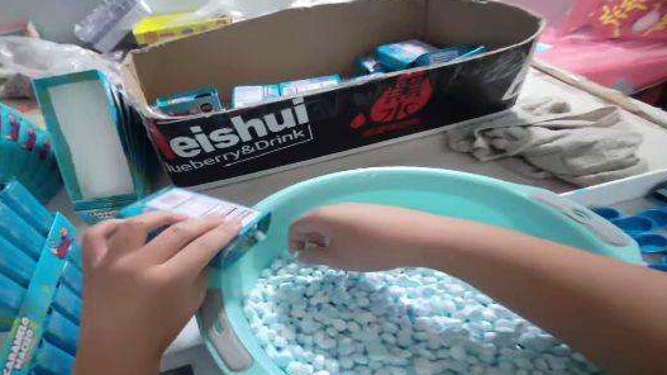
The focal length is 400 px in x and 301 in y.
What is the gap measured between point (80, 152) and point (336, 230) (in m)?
0.421

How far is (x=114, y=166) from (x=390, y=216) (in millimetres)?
399

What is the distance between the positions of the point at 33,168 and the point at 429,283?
1.832ft

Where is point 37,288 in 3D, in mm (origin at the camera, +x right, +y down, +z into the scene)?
(-240, 108, 279)

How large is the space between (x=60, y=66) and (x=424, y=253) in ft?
2.886

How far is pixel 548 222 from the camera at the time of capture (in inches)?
14.85

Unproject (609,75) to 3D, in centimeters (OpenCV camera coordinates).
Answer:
(70.9, -37.6, 130.8)

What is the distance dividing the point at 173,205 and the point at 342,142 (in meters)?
0.308

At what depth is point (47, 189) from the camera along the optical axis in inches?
21.61

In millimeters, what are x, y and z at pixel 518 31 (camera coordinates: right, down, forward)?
(224, -253, 610)

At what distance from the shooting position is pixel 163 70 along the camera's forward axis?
2.263 ft

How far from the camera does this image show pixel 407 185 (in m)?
0.412

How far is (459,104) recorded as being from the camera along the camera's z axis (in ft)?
2.037

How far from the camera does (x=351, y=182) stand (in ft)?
1.344

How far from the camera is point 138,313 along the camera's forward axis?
21.7cm

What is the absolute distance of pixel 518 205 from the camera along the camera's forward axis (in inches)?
15.30

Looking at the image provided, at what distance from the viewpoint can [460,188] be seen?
15.85 inches
